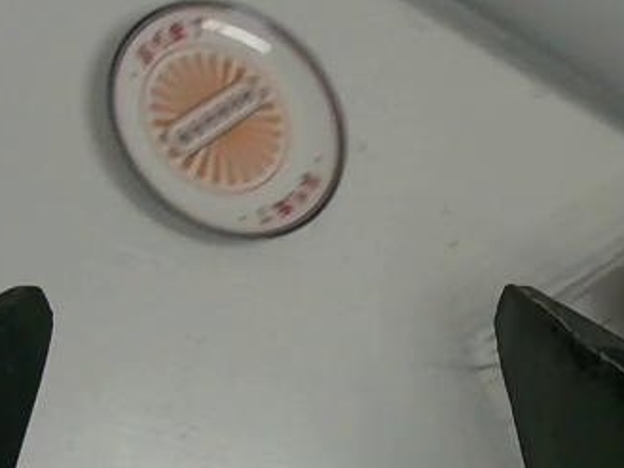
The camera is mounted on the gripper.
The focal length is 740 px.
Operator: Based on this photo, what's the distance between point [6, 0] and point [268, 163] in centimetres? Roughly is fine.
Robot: about 19 cm
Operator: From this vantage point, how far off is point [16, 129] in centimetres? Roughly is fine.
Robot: about 43 cm
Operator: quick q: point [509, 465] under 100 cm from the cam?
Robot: yes
